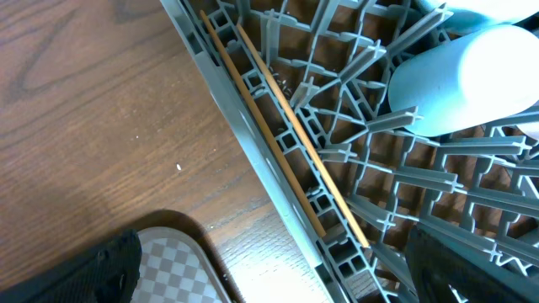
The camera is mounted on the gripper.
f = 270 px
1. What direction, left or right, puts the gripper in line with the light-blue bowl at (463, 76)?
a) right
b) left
a)
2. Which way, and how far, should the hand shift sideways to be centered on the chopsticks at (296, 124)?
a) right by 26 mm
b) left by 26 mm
a)
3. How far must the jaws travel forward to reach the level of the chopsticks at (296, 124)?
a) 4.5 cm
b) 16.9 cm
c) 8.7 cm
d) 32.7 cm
b)
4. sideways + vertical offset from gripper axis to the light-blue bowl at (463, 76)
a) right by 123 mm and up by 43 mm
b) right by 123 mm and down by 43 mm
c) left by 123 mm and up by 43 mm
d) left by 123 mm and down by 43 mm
a)
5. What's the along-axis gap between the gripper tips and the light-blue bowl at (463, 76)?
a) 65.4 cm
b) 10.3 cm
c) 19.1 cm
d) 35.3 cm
b)
